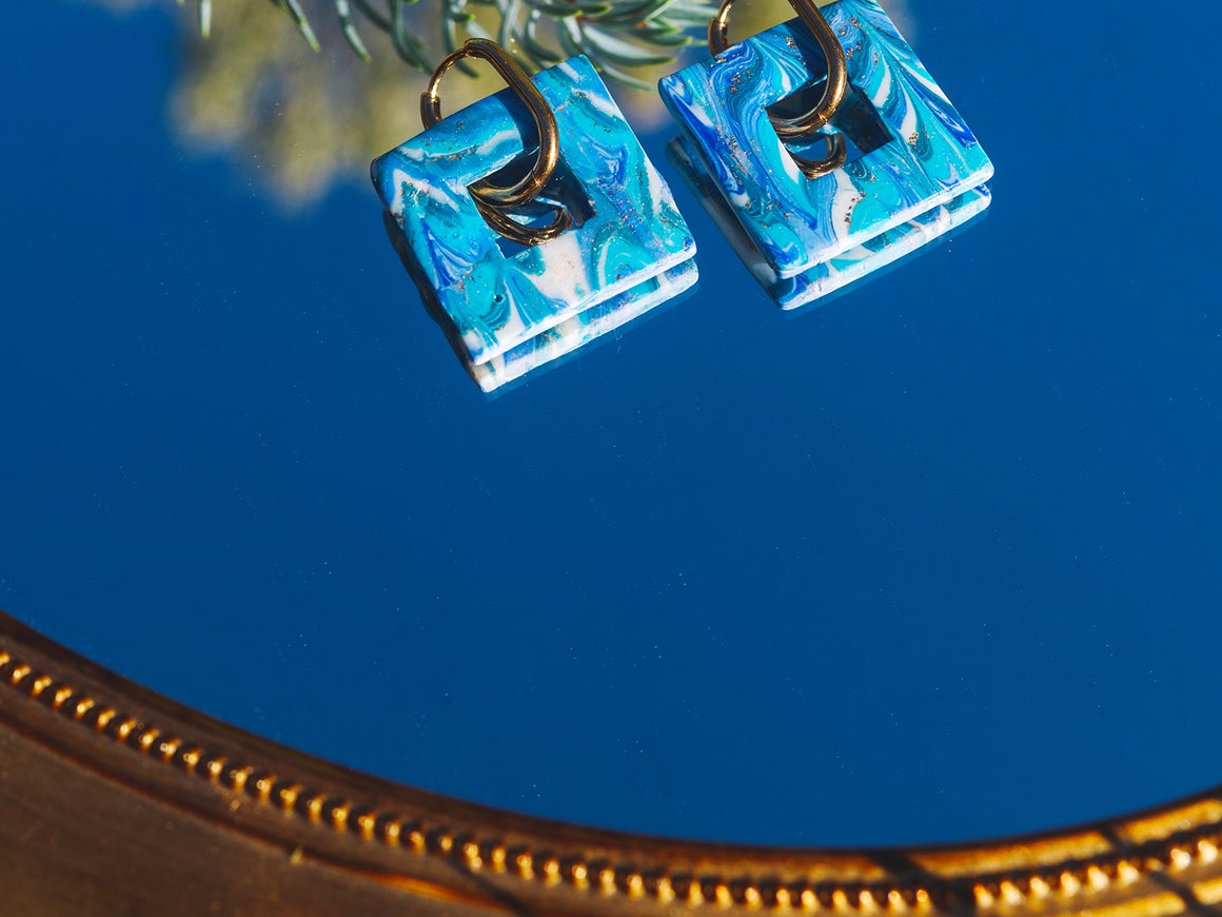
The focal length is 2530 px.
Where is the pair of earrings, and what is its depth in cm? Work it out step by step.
Location: (610, 218)
Endpoints: (399, 247), (959, 121)
Size in pixels = √((959 - 399)² + (247 - 121)²) = 574 px
Physical size ≈ 4.9 cm
Depth = focal length · physical size / size in pixels = 2530 · 4.9 / 574 = 21.6 cm
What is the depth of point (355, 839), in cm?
18.5
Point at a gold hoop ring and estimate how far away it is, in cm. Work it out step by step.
Location: (544, 155)
Endpoints: (471, 39), (541, 240)
Size in pixels = √((541 - 471)² + (240 - 39)²) = 213 px
Physical size ≈ 1.8 cm
Depth = focal length · physical size / size in pixels = 2530 · 1.8 / 213 = 21.4 cm
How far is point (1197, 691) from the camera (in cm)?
19.4
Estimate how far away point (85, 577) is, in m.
0.200
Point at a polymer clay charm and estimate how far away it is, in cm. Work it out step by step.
Location: (530, 218)
Endpoints: (447, 58), (595, 336)
Size in pixels = √((595 - 447)² + (336 - 58)²) = 315 px
Physical size ≈ 2.7 cm
Depth = focal length · physical size / size in pixels = 2530 · 2.7 / 315 = 21.7 cm
